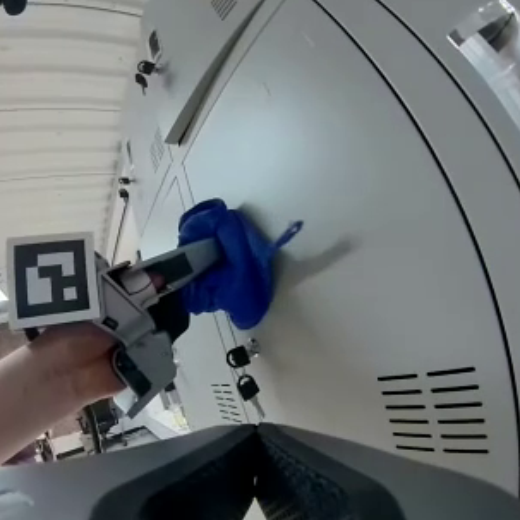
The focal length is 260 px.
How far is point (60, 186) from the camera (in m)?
1.980
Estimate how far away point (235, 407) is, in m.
0.344
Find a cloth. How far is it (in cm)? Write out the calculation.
Pixel: (237, 289)
Edges: (214, 311), (243, 214)
Size in pixels = sqrt((243 - 214)**2 + (311 - 214)**2) = 101 px
True size ~ 10.0 cm
Depth = focal length * true size / size in pixels = 260 * 10.0 / 101 = 25.7 cm
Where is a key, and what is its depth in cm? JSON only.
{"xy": [247, 388], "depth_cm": 26.3}
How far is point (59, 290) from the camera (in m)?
0.152
